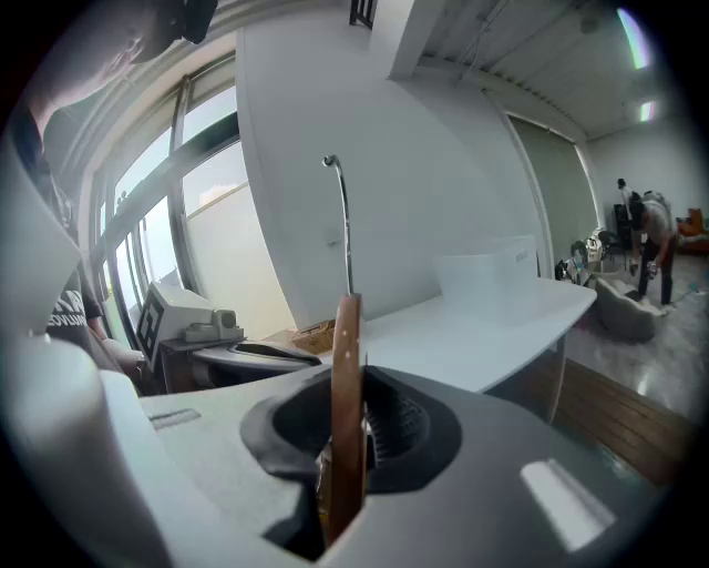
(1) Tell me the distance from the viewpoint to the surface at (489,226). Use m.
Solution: About 0.996 m.
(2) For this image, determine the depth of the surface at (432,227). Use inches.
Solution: About 37.6 in.
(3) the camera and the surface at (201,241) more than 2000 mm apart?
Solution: No.
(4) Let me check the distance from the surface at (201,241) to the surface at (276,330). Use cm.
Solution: About 105.5 cm.
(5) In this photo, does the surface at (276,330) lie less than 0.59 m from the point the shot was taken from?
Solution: No.
